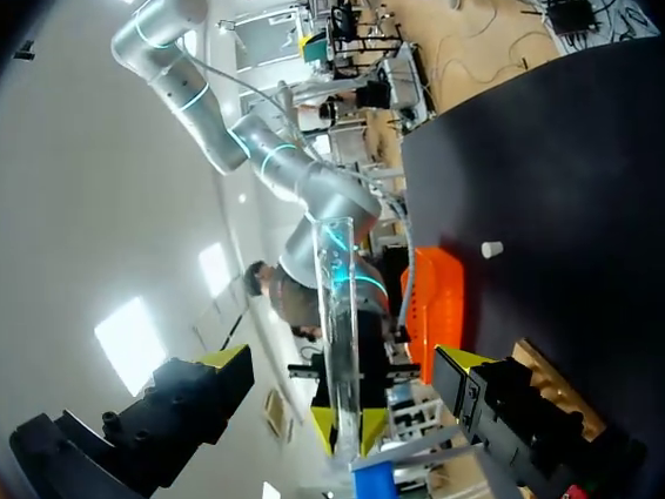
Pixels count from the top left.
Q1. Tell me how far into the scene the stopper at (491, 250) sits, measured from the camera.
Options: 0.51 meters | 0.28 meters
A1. 0.28 meters

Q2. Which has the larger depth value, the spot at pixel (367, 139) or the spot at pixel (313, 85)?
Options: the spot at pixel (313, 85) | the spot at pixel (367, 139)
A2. the spot at pixel (367, 139)

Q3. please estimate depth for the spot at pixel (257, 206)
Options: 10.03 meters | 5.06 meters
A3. 5.06 meters

